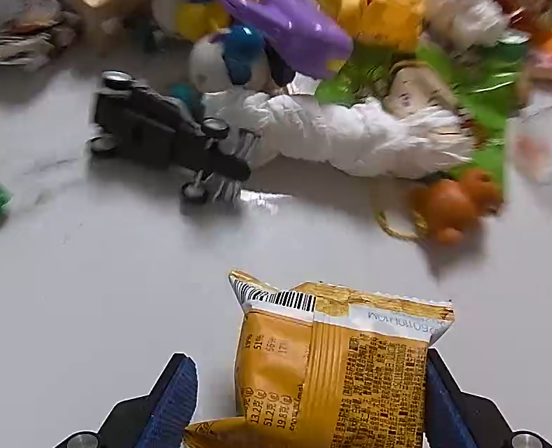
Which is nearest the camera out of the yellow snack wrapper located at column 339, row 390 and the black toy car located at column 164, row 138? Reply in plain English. In the comparison between the yellow snack wrapper located at column 339, row 390 and the black toy car located at column 164, row 138, the closer to the camera is the yellow snack wrapper.
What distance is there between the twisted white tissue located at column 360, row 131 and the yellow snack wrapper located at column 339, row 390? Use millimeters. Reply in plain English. The twisted white tissue located at column 360, row 131 and the yellow snack wrapper located at column 339, row 390 sit about 106 millimeters from each other.
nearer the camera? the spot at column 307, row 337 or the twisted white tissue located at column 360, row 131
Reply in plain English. Of the spot at column 307, row 337 and the twisted white tissue located at column 360, row 131, the lower depth value goes to the spot at column 307, row 337.
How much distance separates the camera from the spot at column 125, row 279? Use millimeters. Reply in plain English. The scene depth at the spot at column 125, row 279 is 157 millimeters.
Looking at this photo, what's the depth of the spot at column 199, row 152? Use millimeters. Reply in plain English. Seen from the camera, the spot at column 199, row 152 lies at a depth of 167 millimeters.
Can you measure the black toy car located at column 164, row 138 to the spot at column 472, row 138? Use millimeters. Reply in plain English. The 3D distance between the black toy car located at column 164, row 138 and the spot at column 472, row 138 comes to 147 millimeters.
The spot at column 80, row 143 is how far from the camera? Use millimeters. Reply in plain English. Seen from the camera, the spot at column 80, row 143 lies at a depth of 180 millimeters.
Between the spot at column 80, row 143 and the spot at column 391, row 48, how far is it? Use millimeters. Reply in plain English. A straight line from the spot at column 391, row 48 to the spot at column 80, row 143 would be 164 millimeters long.
